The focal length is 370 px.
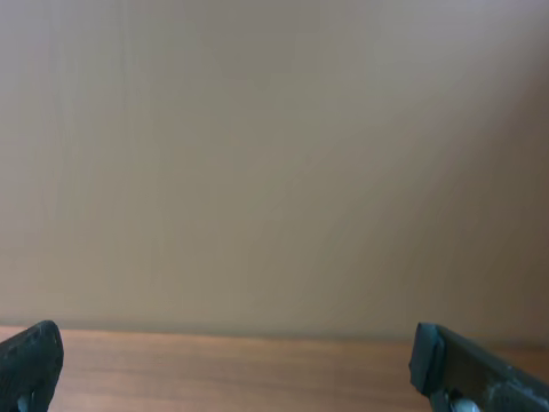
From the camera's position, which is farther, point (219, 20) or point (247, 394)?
point (247, 394)

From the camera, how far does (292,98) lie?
0.519 metres

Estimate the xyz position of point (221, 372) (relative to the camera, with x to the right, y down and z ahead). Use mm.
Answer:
(-86, 264, 583)

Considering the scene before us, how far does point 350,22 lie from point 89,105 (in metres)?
0.374

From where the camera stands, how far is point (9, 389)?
0.070 m

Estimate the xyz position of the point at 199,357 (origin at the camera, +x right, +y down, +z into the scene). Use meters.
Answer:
(-0.126, 0.252, 0.608)

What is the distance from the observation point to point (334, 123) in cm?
53.5

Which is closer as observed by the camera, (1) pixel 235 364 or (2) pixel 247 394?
(2) pixel 247 394

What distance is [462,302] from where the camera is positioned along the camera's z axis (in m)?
0.658

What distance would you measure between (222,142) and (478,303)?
0.510m

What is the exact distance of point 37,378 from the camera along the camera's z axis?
79 mm

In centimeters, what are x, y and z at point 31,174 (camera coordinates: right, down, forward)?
(-38.3, -5.0, 55.1)

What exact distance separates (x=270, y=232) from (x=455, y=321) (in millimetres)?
364

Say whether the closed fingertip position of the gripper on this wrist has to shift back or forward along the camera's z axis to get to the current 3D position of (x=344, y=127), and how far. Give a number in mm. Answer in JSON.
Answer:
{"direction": "forward", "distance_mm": 444}

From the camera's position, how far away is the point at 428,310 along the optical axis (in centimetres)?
66.2

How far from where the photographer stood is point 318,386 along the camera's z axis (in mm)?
572

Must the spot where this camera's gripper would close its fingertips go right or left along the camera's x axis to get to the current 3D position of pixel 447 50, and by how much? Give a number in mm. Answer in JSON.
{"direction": "right", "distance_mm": 233}

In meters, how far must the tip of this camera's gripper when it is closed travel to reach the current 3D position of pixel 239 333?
0.616

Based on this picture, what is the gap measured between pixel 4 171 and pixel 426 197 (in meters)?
0.659

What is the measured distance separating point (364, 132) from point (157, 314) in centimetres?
47.0

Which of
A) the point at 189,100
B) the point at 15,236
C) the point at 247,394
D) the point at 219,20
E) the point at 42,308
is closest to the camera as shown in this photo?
the point at 219,20

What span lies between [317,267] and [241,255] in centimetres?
12.7

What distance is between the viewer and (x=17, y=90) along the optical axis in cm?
49.9

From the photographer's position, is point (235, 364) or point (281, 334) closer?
point (235, 364)

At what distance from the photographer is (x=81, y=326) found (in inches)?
26.16

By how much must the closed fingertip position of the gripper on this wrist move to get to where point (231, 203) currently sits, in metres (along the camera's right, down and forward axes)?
(-0.060, -0.039, 0.485)

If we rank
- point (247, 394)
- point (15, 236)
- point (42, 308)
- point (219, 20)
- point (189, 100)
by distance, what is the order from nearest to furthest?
point (219, 20), point (189, 100), point (247, 394), point (15, 236), point (42, 308)
